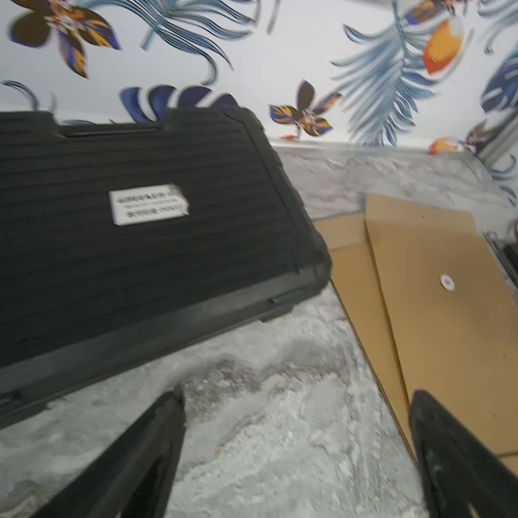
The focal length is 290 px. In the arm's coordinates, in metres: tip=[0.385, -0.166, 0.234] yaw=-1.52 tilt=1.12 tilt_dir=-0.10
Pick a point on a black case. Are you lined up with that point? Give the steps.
Black case: at (37, 297)
Spot straight below the gripper: (226, 450)
Offset right in the picture ≈ -0.158 m
Offset up in the picture ≈ 0.082 m
Picture right, in the arm's axes = (cos(yaw), sin(yaw)) = (cos(-1.52), sin(-1.52)) = (0.051, -0.999)
Picture up, in the arm's axes = (-sin(yaw), cos(yaw)) = (0.999, 0.051)
Move = offset right × picture right + offset up × picture up = -0.158 × (0.051, -0.999) + 0.082 × (0.999, 0.051) = (0.074, 0.162) m
Goal = tip + move = (0.385, -0.166) + (0.074, 0.162) = (0.459, -0.004) m
Length of the move = √(0.074² + 0.162²) = 0.178 m
Lined up (within 0.02 m)? 0.178 ≥ 0.02, so no
